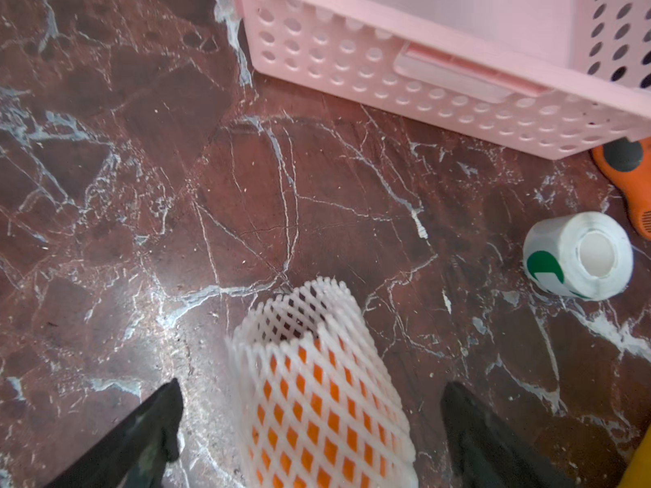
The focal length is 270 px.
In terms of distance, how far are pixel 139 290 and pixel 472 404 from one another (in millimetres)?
181

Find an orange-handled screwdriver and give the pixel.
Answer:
[645,189]

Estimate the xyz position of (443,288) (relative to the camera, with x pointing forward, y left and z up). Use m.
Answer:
(0.200, -0.083, -0.029)

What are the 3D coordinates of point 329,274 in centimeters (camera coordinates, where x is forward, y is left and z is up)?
(18.7, -0.2, -1.9)

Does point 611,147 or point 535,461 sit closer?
point 535,461

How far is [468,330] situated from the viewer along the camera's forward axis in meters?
0.200

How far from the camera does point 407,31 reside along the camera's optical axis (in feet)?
0.386

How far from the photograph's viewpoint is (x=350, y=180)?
0.641 ft

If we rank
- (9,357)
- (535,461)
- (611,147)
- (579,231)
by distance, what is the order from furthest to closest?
(611,147)
(579,231)
(9,357)
(535,461)

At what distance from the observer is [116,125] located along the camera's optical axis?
17.3 cm

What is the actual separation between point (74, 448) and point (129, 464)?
0.470 feet

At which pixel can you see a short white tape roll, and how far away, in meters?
(579, 258), 0.187 meters

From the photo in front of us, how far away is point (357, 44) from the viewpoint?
0.459 feet

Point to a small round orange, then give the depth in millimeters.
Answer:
(309, 431), 105 millimeters

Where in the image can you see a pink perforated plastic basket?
[433, 106]

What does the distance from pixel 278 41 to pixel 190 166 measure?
0.296 feet

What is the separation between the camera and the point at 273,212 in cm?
18.5

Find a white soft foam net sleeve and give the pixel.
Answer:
(298, 313)

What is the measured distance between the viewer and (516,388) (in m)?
0.202

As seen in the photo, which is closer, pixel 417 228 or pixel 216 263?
pixel 216 263

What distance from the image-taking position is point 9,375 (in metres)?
0.152

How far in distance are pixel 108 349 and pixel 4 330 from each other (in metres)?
0.060
